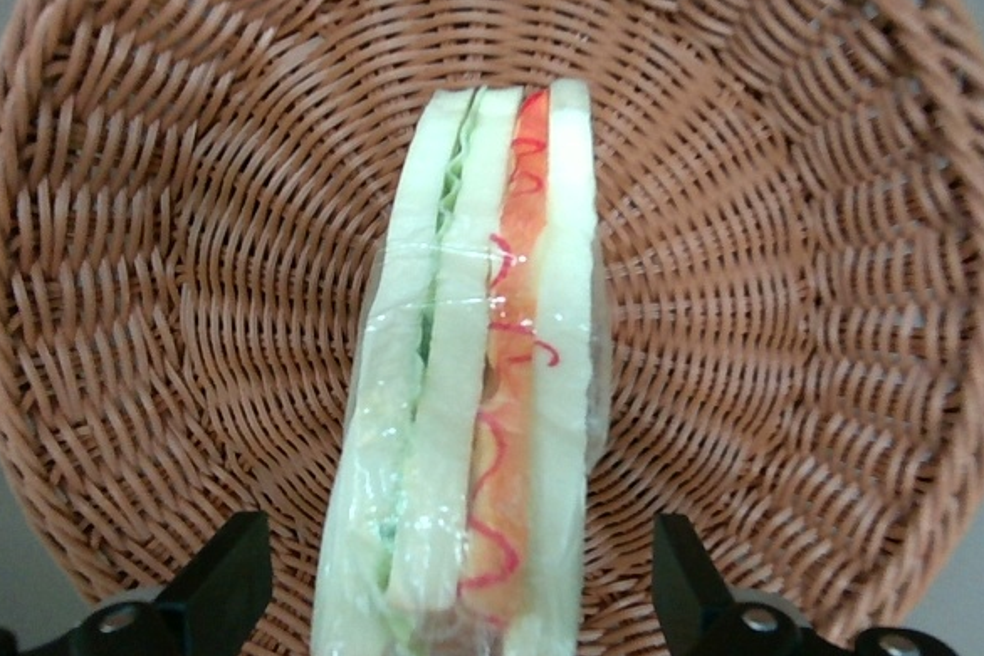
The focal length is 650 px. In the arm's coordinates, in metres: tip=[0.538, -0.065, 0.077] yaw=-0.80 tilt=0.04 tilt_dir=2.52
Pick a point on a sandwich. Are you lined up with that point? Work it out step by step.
Sandwich: at (476, 406)
Spot straight below the gripper: (466, 524)
Gap right in the image: about 0.005 m
Gap up in the image: about 0.040 m
Image right, in the arm's axes = (cos(yaw), sin(yaw)) = (cos(-0.80), sin(-0.80)) = (0.697, -0.717)
Image up, in the arm's axes = (-sin(yaw), cos(yaw)) = (0.717, 0.697)
Move = gap right * image right + gap up * image up = 0.005 * (0.697, -0.717) + 0.040 * (0.717, 0.697) = (0.032, 0.024) m
Goal = tip + move = (0.538, -0.065) + (0.032, 0.024) = (0.570, -0.041) m
Length of the move = sqrt(0.032^2 + 0.024^2) = 0.040 m
Lined up (within 0.02 m)? 0.040 >= 0.02, so no
